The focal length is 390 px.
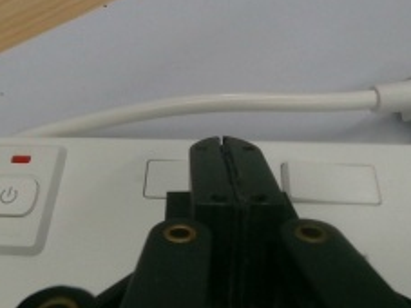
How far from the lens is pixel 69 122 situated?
0.155 m

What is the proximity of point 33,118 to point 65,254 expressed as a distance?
0.267 ft

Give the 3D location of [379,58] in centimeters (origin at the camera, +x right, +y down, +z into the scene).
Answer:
(8.1, -4.4, 18.8)

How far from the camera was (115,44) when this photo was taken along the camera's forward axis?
7.69 inches

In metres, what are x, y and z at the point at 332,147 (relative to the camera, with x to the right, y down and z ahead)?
(0.042, -0.002, 0.134)

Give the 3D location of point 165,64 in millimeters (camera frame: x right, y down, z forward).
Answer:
(-20, -43, 189)

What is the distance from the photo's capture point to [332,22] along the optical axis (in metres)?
0.201

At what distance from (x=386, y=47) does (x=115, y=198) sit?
0.148 metres

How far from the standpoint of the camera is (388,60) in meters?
0.187

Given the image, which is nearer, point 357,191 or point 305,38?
point 357,191

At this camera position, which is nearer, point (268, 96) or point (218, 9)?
point (268, 96)

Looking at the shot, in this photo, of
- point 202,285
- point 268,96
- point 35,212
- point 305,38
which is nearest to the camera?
point 202,285

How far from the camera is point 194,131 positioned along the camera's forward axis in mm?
171

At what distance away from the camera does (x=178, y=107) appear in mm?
147

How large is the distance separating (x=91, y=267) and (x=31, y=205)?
0.028 meters

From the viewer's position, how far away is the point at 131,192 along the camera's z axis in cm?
12.6

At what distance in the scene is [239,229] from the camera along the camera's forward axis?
7.8 cm

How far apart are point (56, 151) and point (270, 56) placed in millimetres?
110

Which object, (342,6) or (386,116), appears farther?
(342,6)

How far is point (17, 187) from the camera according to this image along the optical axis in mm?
124

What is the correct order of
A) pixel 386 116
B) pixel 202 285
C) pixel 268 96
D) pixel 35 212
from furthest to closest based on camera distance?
pixel 386 116
pixel 268 96
pixel 35 212
pixel 202 285

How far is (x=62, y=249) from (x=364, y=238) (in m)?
0.090

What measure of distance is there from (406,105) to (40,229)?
13.5cm
